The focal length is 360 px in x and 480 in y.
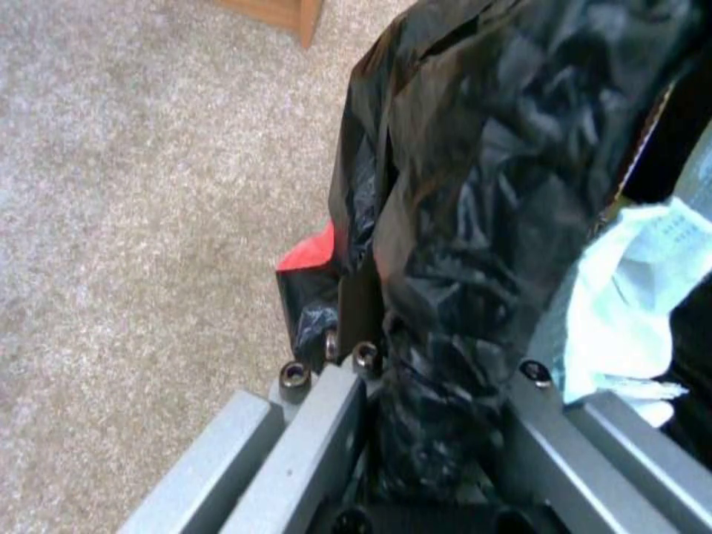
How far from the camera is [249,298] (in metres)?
0.348

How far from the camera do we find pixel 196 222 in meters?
0.363

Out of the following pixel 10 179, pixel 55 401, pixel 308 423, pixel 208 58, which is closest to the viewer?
pixel 308 423

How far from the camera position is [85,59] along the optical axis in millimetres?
400

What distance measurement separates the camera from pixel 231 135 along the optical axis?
402 mm

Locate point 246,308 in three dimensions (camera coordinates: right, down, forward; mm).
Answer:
(-104, 29, 345)

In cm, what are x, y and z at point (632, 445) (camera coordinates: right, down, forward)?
(5.8, 2.8, 7.5)

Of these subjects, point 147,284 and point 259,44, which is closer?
point 147,284

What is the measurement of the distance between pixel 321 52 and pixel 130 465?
15.67 inches

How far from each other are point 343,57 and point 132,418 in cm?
38.6

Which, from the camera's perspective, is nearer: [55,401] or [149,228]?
[55,401]

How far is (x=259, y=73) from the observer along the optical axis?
43.7cm

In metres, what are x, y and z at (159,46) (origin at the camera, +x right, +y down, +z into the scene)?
(-0.231, -0.195, 0.423)

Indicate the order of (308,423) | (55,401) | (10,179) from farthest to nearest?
(10,179) → (55,401) → (308,423)

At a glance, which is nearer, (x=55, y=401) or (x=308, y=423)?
(x=308, y=423)

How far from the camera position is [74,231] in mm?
339

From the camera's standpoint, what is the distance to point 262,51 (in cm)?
44.9

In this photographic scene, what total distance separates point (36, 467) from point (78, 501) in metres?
0.038

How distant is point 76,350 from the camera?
12.11 inches

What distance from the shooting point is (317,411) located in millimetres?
84

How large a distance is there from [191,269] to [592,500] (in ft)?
1.137

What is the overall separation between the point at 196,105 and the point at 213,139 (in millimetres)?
41
